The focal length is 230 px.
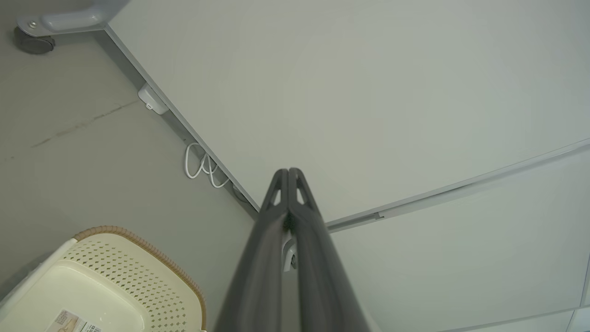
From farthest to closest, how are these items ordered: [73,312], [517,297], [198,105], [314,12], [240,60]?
1. [517,297]
2. [198,105]
3. [240,60]
4. [314,12]
5. [73,312]

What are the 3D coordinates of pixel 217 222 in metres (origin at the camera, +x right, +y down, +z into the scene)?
(-0.268, 0.223, 0.773)

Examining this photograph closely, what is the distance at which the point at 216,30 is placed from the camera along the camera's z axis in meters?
0.57

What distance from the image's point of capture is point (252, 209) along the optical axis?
3.246 feet

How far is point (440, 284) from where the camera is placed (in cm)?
110.0

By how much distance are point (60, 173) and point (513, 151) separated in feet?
3.96

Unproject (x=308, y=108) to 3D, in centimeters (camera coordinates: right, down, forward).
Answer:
(3.9, -14.8, 66.4)

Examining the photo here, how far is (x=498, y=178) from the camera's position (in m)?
0.75

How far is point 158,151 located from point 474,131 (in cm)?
95.6

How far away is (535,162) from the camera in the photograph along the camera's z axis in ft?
2.30

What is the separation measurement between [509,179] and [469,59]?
469mm

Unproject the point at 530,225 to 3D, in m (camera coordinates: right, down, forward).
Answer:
(0.939, 0.269, 0.848)

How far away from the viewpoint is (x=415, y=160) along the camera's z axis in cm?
73.9

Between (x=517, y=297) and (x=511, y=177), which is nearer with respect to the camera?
(x=511, y=177)

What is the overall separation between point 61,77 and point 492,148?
1198 millimetres

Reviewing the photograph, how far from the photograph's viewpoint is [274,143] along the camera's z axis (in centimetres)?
73.7

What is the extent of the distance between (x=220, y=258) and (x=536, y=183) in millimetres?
1108

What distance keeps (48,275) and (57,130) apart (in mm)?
289

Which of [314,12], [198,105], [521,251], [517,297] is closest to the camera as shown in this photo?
[314,12]

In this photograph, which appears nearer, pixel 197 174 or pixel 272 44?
pixel 272 44

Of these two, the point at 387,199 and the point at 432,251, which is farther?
the point at 432,251

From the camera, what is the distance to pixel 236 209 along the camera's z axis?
89.3 cm

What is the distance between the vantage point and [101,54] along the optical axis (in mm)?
608
